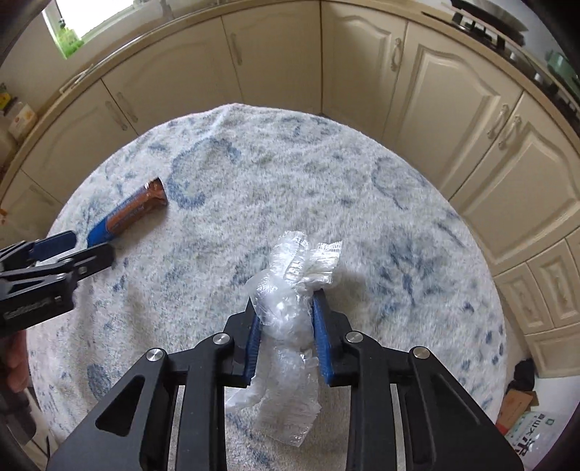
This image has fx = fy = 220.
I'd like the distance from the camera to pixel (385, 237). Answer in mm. It's roughly 139 mm from the lens.
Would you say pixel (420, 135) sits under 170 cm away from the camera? yes
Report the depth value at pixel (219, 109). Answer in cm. Close to 21.5 cm.
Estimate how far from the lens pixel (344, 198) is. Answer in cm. Roughly 15.4 cm.
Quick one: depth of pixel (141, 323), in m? Its depth is about 0.131 m.
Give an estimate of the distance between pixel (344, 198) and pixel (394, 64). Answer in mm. Around 782 mm.
